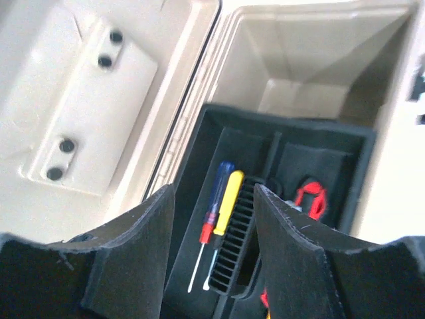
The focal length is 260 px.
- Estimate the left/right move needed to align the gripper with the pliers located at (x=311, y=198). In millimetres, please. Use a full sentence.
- The side offset from the fingertips to the pliers located at (x=311, y=198) works out to 105 millimetres to the right.
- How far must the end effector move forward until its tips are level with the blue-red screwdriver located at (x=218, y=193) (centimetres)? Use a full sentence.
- Projected onto the approach axis, the distance from the fingertips to the blue-red screwdriver located at (x=218, y=193) comes to 9.9 centimetres.
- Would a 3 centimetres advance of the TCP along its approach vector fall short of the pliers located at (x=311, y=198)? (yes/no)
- Yes.
